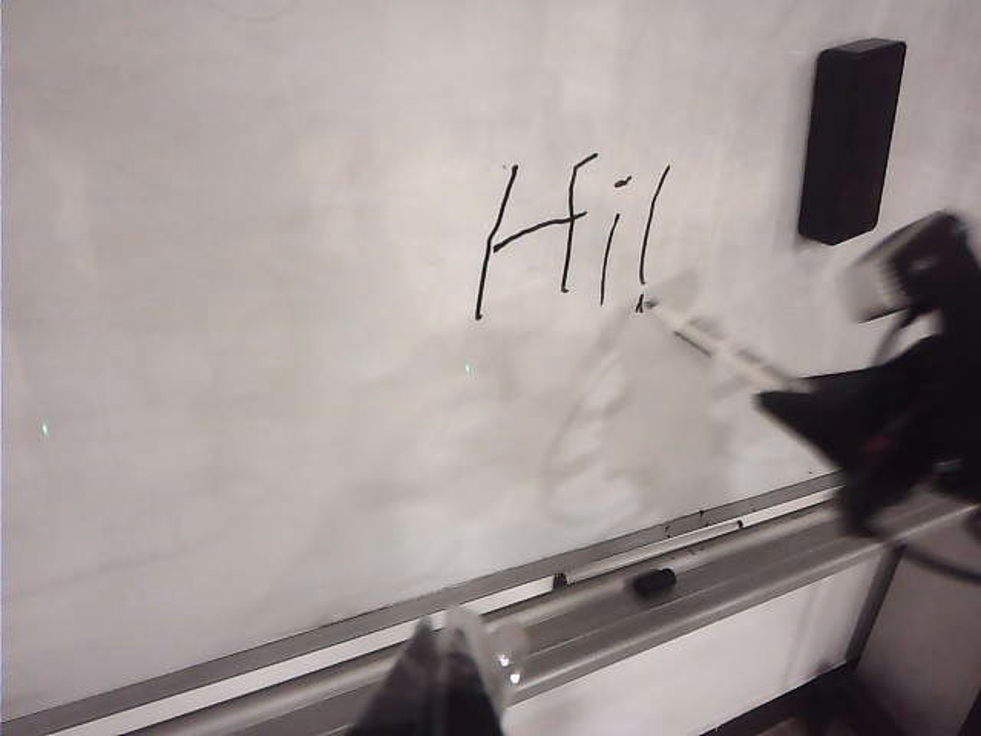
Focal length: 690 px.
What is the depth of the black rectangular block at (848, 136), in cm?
42.5
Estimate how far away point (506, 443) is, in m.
0.452
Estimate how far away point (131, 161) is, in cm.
28.5
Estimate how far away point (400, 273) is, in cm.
36.4
